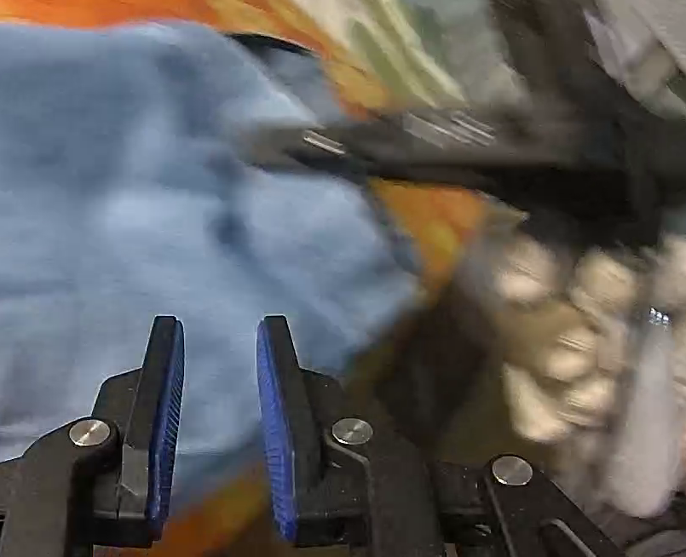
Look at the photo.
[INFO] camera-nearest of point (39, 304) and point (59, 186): Point (39, 304).
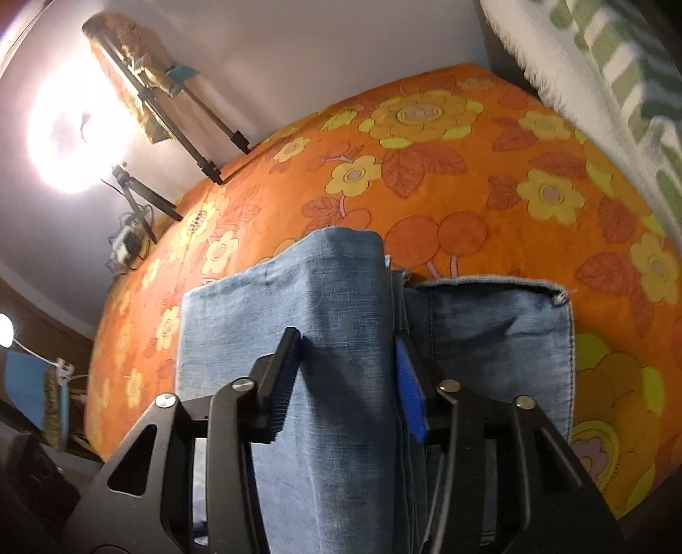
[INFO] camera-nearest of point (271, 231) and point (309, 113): Point (271, 231).
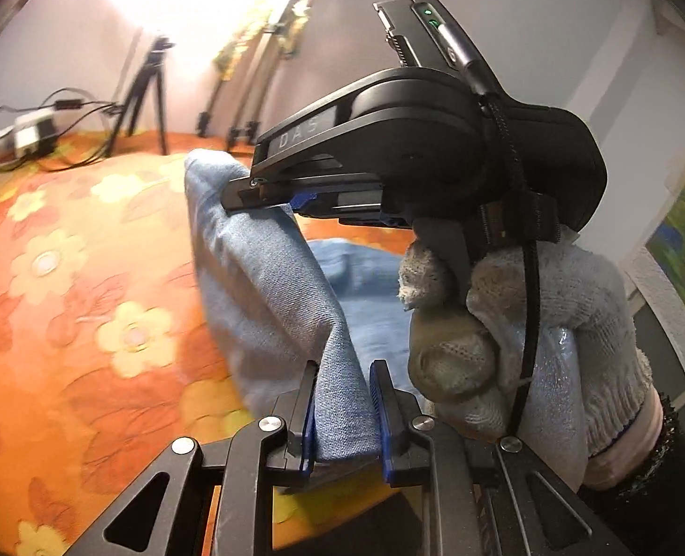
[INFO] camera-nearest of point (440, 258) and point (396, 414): Point (396, 414).
